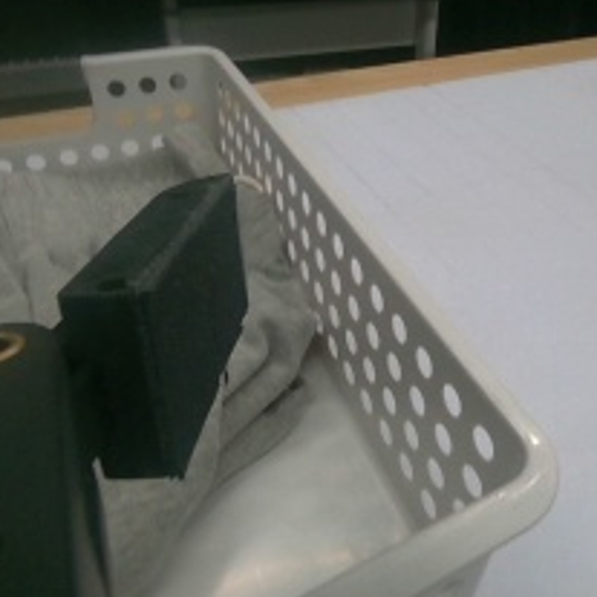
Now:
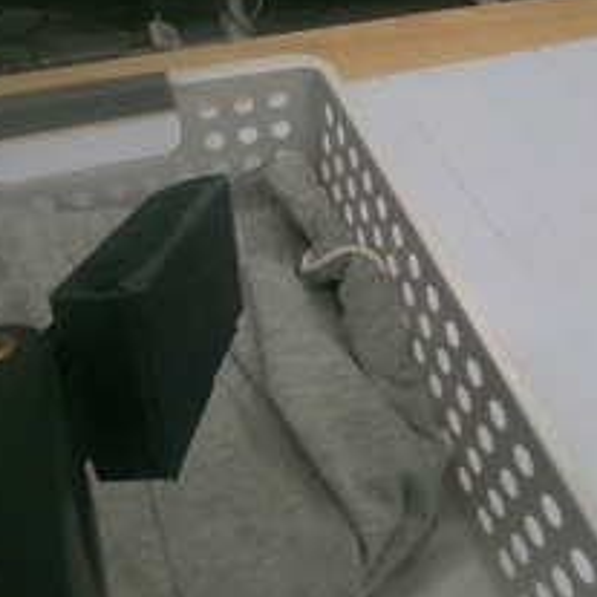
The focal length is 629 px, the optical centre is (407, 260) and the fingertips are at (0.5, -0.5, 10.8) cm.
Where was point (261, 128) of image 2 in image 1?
[164, 106]
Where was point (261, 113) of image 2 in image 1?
[164, 93]
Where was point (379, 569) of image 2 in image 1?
[242, 400]
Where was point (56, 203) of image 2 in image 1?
out of view
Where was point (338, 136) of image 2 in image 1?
[235, 111]
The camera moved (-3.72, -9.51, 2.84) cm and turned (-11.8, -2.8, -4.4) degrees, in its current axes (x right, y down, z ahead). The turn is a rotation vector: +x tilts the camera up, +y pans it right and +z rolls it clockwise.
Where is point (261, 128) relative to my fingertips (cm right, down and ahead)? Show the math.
Same point in image 1: (164, 106)
Lens distortion: small
Without the rotation = (164, 106) rotated by (11.8, 2.8, 4.4) degrees = (200, -55)
Shift in y = -55 - 128 = -183 px
Pixels from centre = -55 - 260 = -315 px
Depth = (focal length · move down - pixels from centre · move ahead) / shift = (629 · (-9.51) - (-315) · 2.84) / (-183) = (-5981.79 - (-894.6)) / (-183) = -5087.19 / (-183) = 27.8 cm
Right of the camera = (x - centre x) · depth / focal length = (261 - 407) · 27.8 / 629 = -6.5 cm
Down from the camera = (y - centre y) · depth / focal length = (128 - 260) · 27.8 / 629 = -5.8 cm
From the fingertips = (right, down, depth) - fingertips = (-6.5, -5.8, 27.8) - (0.5, -0.5, 10.8) = (-7.0, -5.3, 17.0) cm
Would the fingertips close on that exact spot? no
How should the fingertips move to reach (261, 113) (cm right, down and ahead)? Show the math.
Same point in image 1: (164, 93)
Lens distortion: small
Without the rotation = (164, 93) rotated by (11.8, 2.8, 4.4) degrees = (200, -70)
Shift in y = -70 - 113 = -183 px
Pixels from centre = -70 - 260 = -330 px
Depth = (focal length · move down - pixels from centre · move ahead) / shift = (629 · (-9.51) - (-330) · 2.84) / (-183) = (-5981.79 - (-937.2)) / (-183) = -5044.59 / (-183) = 27.6 cm
Right of the camera = (x - centre x) · depth / focal length = (261 - 407) · 27.6 / 629 = -6.4 cm
Down from the camera = (y - centre y) · depth / focal length = (113 - 260) · 27.6 / 629 = -6.5 cm
From the fingertips = (right, down, depth) - fingertips = (-6.4, -6.5, 27.6) - (0.5, -0.5, 10.8) = (-6.9, -6.0, 16.8) cm
Would the fingertips close on that exact spot? no
